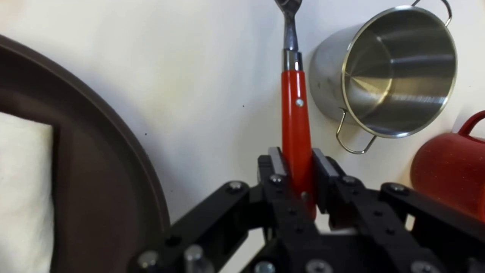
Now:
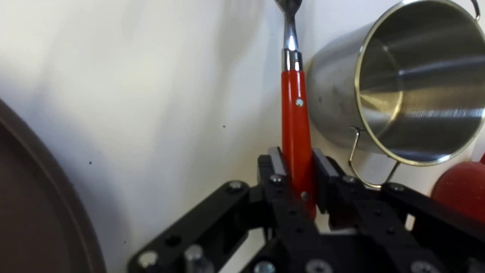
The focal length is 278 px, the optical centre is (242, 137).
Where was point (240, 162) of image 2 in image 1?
[256, 133]
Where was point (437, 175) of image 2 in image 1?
[420, 144]
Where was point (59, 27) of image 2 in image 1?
[119, 31]
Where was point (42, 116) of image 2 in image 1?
[110, 99]
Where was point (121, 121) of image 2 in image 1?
[167, 102]
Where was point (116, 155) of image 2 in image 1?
[164, 127]
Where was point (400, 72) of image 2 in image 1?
[391, 61]
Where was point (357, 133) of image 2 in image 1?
[344, 113]
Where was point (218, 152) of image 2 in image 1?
[239, 125]
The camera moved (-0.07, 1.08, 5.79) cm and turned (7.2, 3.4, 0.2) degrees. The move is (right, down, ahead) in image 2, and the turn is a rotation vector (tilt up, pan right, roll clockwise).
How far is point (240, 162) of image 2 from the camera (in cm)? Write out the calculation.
In image 1: (256, 133)
Lens distortion: small
Corrected for the turn = (256, 133) rotated by (-7.2, -3.4, -0.2) degrees = (240, 168)
Disparity in y = 168 - 162 = 6 px, too small to triangulate
Depth: about 20.5 cm
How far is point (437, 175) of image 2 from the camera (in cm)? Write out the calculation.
In image 1: (420, 144)
Lens distortion: small
Corrected for the turn = (420, 144) rotated by (-7.2, -3.4, -0.2) degrees = (399, 178)
Disparity in x = 399 - 437 = -38 px
Pixels from centre = 399 - 242 = 157 px
Depth = (focal length * move right - pixels from centre * move ahead) / disparity = (278 * (-0.07) - 157 * 5.79) / (-38) = (-19.46 - 909.03) / (-38) = -928.49 / (-38) = 24.4 cm
